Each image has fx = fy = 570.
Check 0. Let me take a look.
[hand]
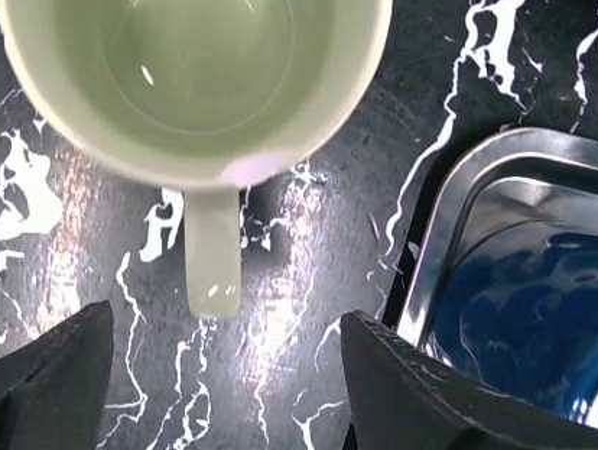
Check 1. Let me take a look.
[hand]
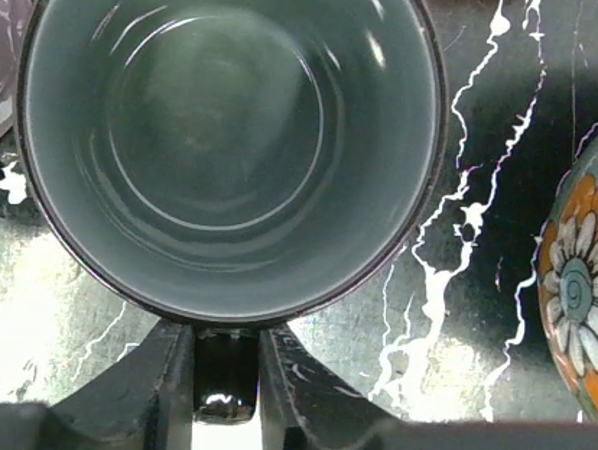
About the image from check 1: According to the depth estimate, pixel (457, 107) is 21.6 cm from the camera.
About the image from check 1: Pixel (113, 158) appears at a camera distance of 12.7 cm.
